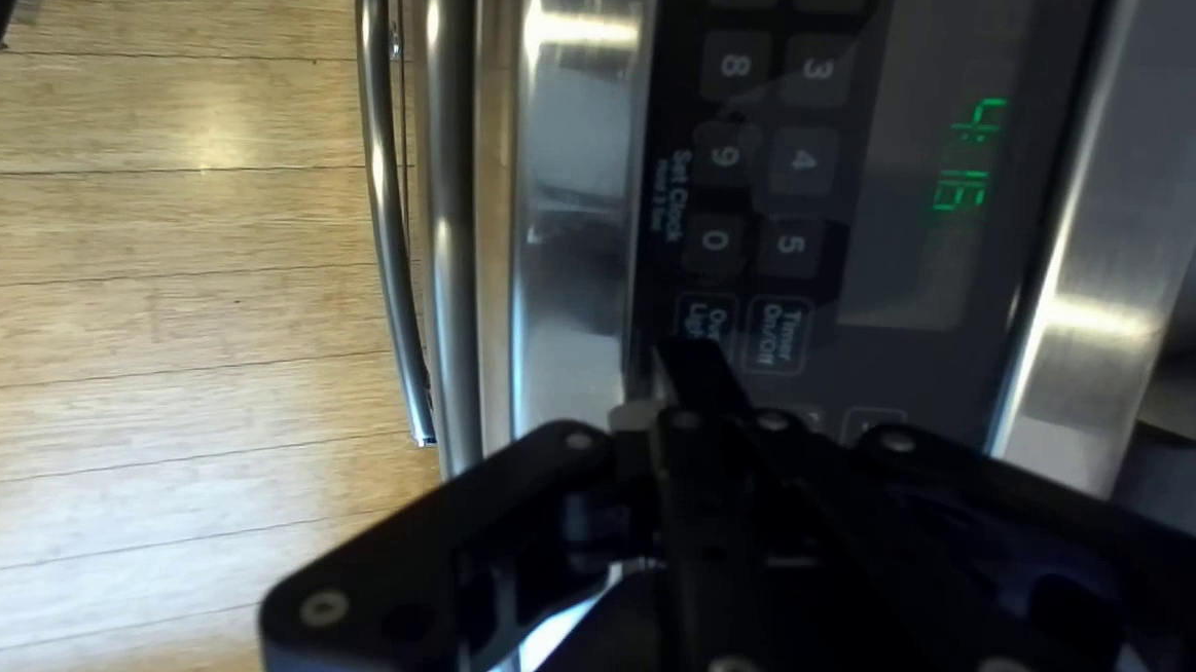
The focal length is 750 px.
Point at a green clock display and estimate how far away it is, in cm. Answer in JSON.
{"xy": [970, 153], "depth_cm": 16.5}
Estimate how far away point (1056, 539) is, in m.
0.099
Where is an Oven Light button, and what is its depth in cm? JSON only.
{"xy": [707, 315], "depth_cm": 17.5}
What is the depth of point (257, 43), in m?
0.926
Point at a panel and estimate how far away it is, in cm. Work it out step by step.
Pixel: (809, 240)
Opposite edges: (648, 154), (1053, 195)
Span in the image = sqrt((1053 - 648)**2 + (195 - 154)**2) = 407 px
True span ~ 9.1 cm
Depth = focal length * true span / span in the image = 750 * 9.1 / 407 = 16.8 cm
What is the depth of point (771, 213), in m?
0.167
